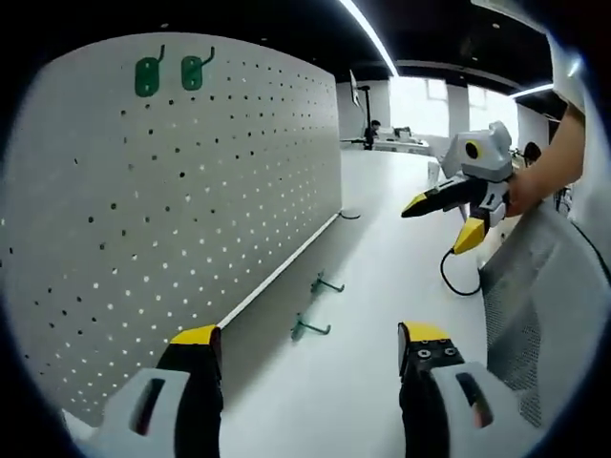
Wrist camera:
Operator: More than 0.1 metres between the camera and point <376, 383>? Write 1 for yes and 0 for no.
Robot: 1
